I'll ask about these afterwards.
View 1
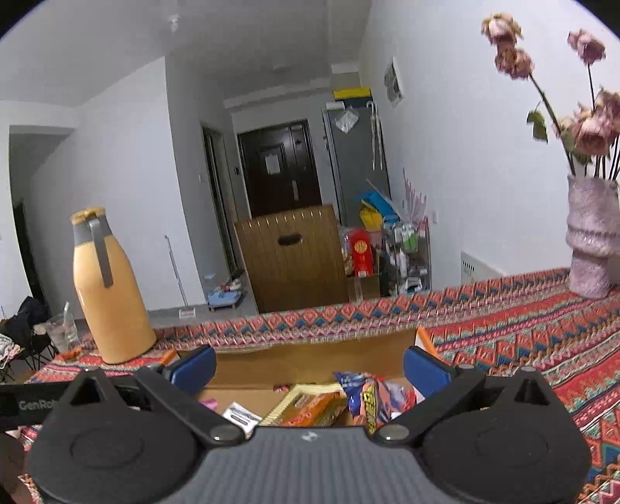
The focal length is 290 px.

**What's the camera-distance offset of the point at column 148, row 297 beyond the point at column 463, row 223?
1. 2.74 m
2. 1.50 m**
2

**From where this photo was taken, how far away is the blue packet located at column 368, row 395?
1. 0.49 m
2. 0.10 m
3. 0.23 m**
3

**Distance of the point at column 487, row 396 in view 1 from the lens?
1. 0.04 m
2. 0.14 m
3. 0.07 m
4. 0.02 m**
3

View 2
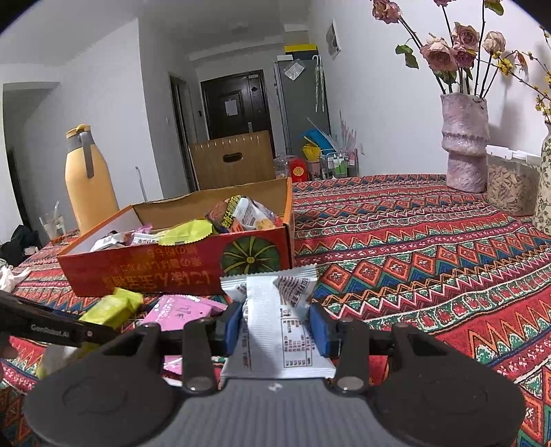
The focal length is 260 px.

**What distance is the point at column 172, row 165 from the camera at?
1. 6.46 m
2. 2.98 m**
2

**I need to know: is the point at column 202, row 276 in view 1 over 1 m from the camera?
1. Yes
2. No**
1

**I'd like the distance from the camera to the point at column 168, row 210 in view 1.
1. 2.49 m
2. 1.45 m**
1

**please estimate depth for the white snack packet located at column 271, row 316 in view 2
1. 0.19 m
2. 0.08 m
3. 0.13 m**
3

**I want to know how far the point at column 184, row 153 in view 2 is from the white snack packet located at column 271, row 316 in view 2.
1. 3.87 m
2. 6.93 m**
1

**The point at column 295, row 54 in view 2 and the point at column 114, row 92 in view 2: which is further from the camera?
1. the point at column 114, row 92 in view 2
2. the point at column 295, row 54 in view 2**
2

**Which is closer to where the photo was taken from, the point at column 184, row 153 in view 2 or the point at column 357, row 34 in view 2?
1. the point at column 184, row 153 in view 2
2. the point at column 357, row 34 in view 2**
2

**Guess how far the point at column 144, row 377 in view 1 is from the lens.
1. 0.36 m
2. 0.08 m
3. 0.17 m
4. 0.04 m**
2

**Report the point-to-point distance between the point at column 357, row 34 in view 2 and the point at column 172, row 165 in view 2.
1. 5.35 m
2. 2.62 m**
2

